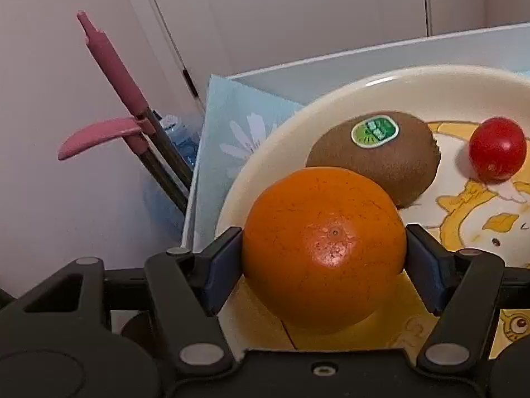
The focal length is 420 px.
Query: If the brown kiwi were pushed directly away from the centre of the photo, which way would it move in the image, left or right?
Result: Right
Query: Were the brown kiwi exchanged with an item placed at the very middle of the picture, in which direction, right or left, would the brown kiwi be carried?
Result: Left
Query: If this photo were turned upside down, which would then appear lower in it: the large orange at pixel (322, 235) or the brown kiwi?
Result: The brown kiwi
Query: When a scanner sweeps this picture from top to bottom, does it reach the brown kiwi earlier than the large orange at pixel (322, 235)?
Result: Yes
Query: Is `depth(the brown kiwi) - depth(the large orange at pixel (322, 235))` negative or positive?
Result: Positive
